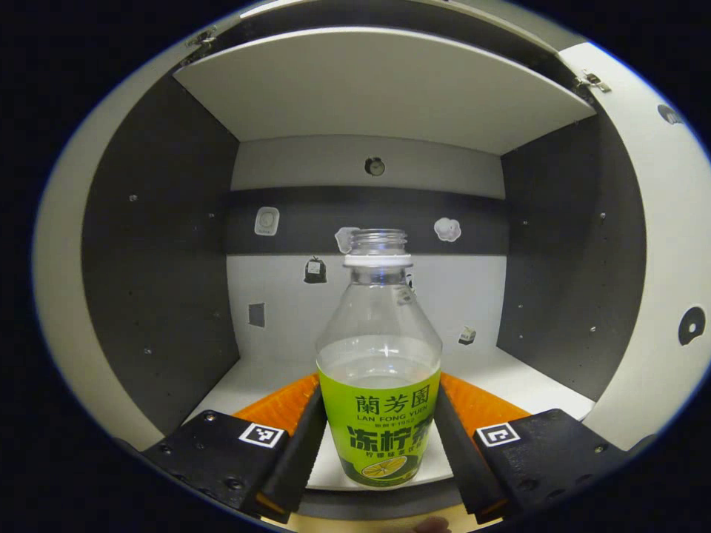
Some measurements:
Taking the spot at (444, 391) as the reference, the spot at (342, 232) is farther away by 226 millimetres.
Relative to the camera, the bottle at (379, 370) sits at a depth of 93 millimetres.
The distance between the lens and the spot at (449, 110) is 233 millimetres.
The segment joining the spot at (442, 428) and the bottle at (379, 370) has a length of 56 millimetres.
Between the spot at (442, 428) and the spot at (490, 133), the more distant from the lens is the spot at (490, 133).
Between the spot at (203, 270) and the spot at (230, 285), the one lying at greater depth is the spot at (230, 285).
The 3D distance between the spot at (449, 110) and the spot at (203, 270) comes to 400 millimetres.
